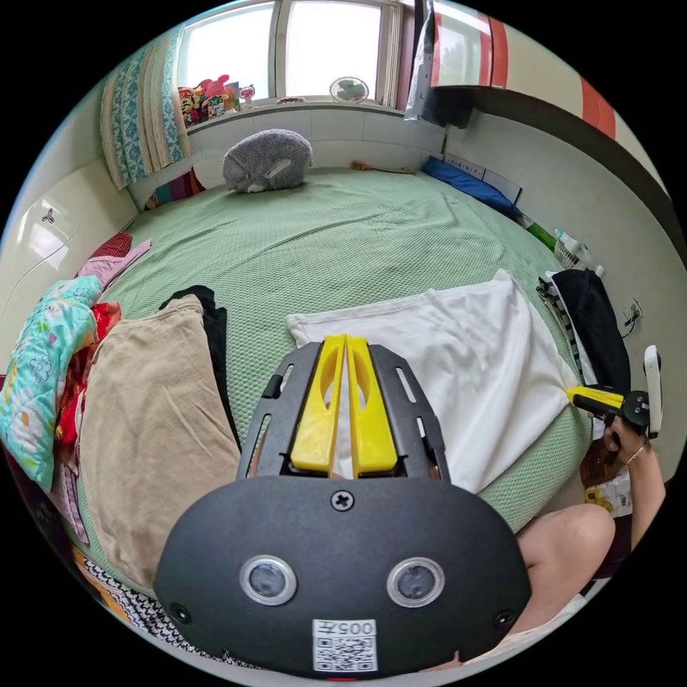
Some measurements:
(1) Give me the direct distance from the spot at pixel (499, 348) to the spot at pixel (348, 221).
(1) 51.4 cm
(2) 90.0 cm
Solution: 1
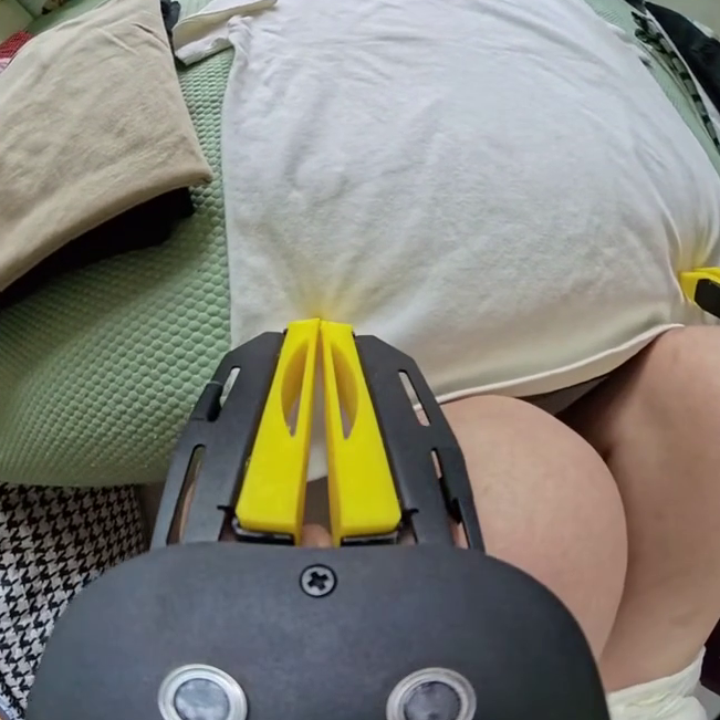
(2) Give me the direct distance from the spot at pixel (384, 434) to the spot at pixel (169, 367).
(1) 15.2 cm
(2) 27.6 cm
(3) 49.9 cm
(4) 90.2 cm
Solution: 1
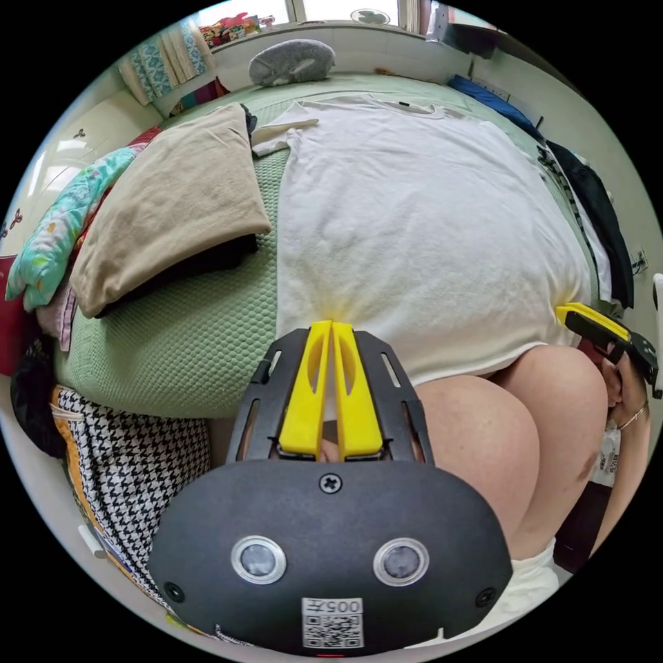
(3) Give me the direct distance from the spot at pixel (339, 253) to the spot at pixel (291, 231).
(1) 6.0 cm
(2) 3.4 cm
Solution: 1
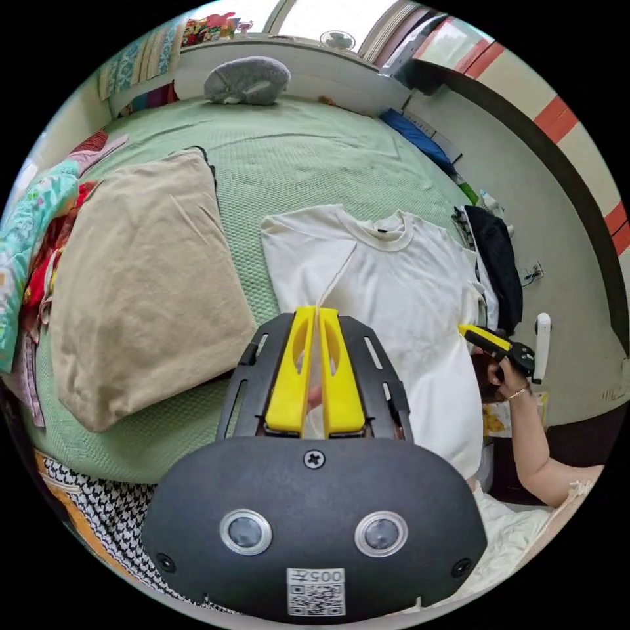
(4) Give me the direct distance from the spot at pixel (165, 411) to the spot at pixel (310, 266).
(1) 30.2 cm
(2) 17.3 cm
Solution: 1
